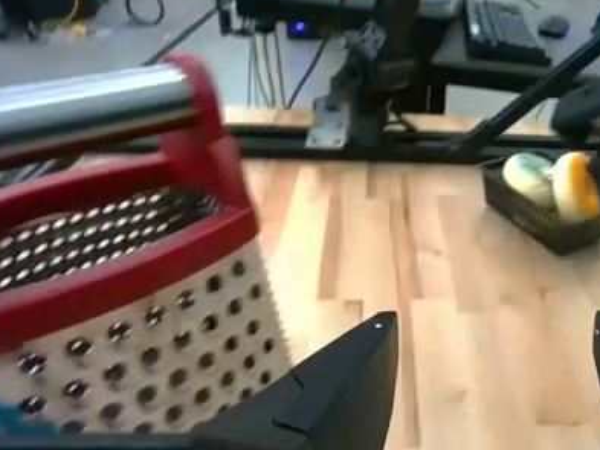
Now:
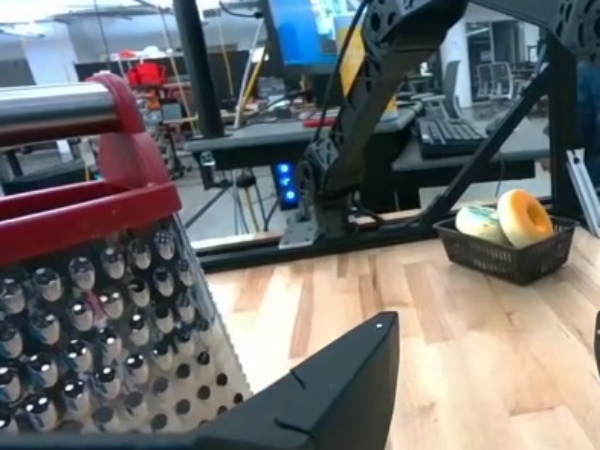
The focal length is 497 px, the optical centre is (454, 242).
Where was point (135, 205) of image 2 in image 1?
[218, 236]
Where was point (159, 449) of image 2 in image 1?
on the gripper
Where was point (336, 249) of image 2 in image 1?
[367, 156]
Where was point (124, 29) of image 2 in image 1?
out of view
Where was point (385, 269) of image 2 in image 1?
[418, 197]
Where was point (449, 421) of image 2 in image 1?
[478, 416]
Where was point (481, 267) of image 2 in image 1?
[520, 224]
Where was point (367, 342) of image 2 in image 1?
on the gripper
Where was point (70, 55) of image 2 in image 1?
out of view
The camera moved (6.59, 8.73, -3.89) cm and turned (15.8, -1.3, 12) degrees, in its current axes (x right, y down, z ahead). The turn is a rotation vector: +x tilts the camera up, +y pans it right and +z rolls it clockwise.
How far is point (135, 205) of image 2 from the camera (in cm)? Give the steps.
Match in image 1: (218, 236)
Lens distortion: small
With the camera's turn undone = (218, 236) rotated by (-15.8, 1.3, -12) degrees = (239, 426)
Parallax in y = 426 - 205 = 221 px
Pixels from centre = 426 - 242 = 184 px
Depth = (focal length * move down - pixels from centre * move ahead) / parallax = (497 * 8.73 - 184 * (-3.89)) / 221 = (4338.81 - (-715.76)) / 221 = 5054.57 / 221 = 22.9 cm
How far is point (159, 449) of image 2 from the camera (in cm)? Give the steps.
Match in image 1: it moves with the camera, so can't triangulate
Depth: about 3.5 cm
